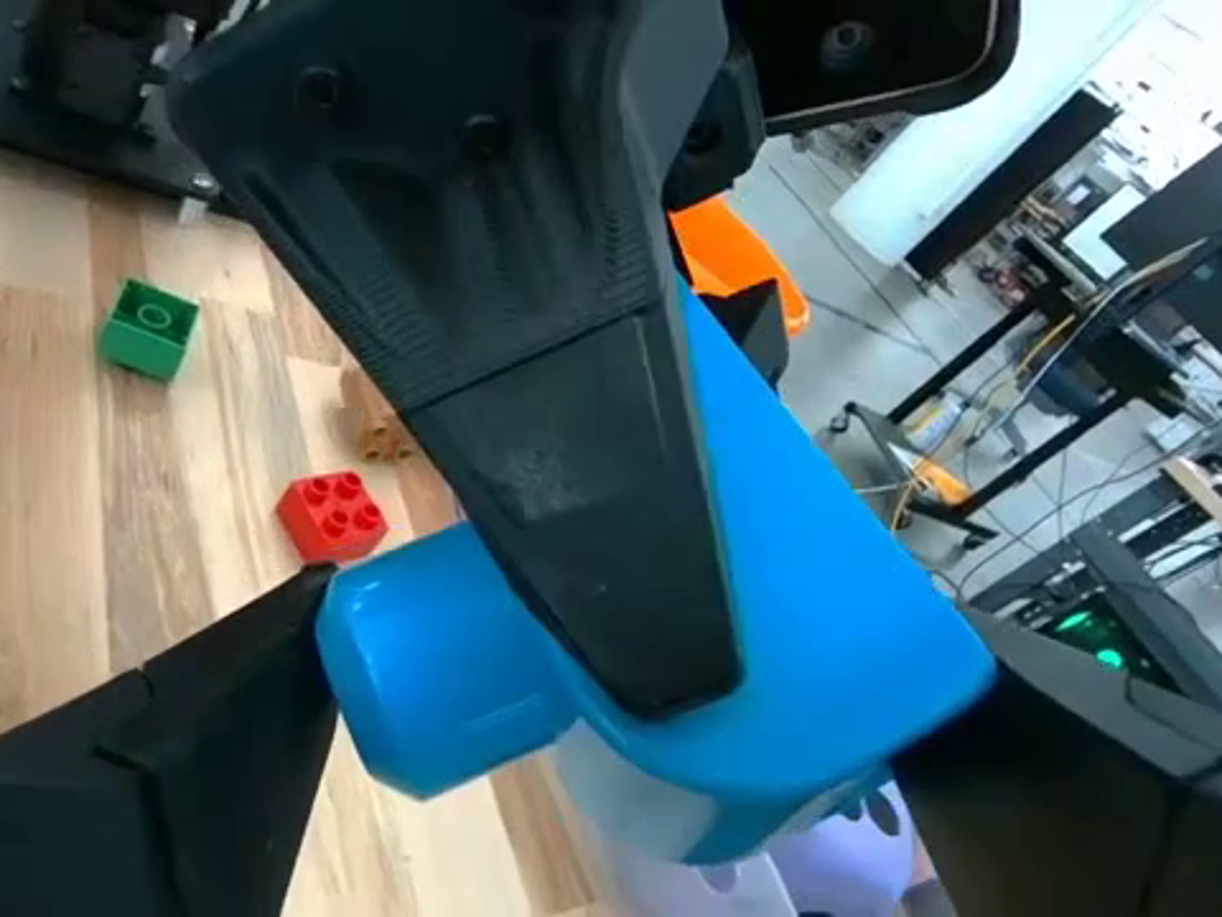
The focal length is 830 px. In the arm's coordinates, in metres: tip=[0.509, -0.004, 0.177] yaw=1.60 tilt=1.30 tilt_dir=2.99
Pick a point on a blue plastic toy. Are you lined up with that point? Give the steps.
Blue plastic toy: pixel (459, 686)
Going straight down, the gripper lands: below the image
Error right in the image ~ -0.023 m
Error up in the image ~ -0.024 m, after correcting for the viewing angle (in raw pixels, the point is above the landing spot)
Image right, in the arm's axes = (cos(yaw), sin(yaw)) = (cos(1.60), sin(1.60)) = (-0.029, 1.000)
Image up, in the arm's axes = (-sin(yaw), cos(yaw)) = (-1.000, -0.029)
Move = error right * image right + error up * image up = -0.023 * (-0.029, 1.000) + (-0.024) * (-1.000, -0.029) = (0.025, -0.022) m
Goal = tip + move = (0.509, -0.004) + (0.025, -0.022) = (0.534, -0.026) m
Length of the move = sqrt(0.025**2 + (-0.022)**2) = 0.033 m
Lined up (within 0.02 m)? 0.033 >= 0.02, so no
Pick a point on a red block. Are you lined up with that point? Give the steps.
Red block: pixel (329, 513)
Going straight down, the gripper lands: below the image
Error right in the image ~ -0.002 m
Error up in the image ~ 0.169 m
Image right, in the arm's axes = (cos(yaw), sin(yaw)) = (cos(1.60), sin(1.60)) = (-0.029, 1.000)
Image up, in the arm's axes = (-sin(yaw), cos(yaw)) = (-1.000, -0.029)
Move = error right * image right + error up * image up = -0.002 * (-0.029, 1.000) + 0.169 * (-1.000, -0.029) = (-0.169, -0.007) m
Goal = tip + move = (0.509, -0.004) + (-0.169, -0.007) = (0.340, -0.011) m
Length of the move = sqrt((-0.169)**2 + (-0.007)**2) = 0.169 m
Lined up (within 0.02 m)? 0.169 >= 0.02, so no
